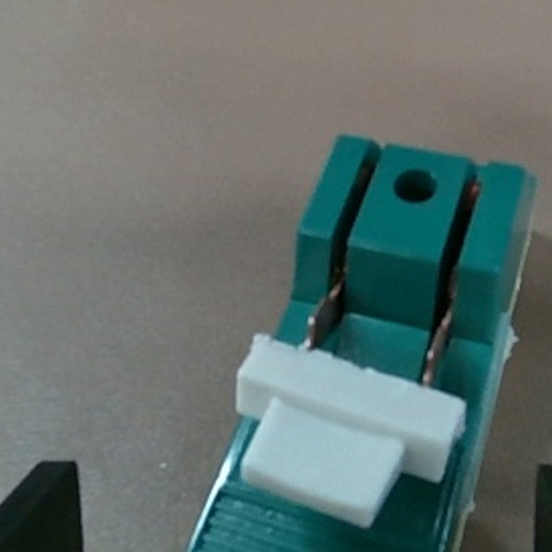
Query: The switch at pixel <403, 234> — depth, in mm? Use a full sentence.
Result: The camera is separated from the switch at pixel <403, 234> by 152 mm.
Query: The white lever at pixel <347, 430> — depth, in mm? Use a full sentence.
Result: The camera is separated from the white lever at pixel <347, 430> by 128 mm.
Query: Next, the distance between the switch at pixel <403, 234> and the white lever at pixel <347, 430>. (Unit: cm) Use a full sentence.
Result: As the crow flies, the switch at pixel <403, 234> to the white lever at pixel <347, 430> is 4 cm.
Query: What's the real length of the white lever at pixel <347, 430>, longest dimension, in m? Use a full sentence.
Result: A ruler laid along the white lever at pixel <347, 430> would read about 0.04 m.
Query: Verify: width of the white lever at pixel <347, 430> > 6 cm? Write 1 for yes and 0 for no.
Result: 0
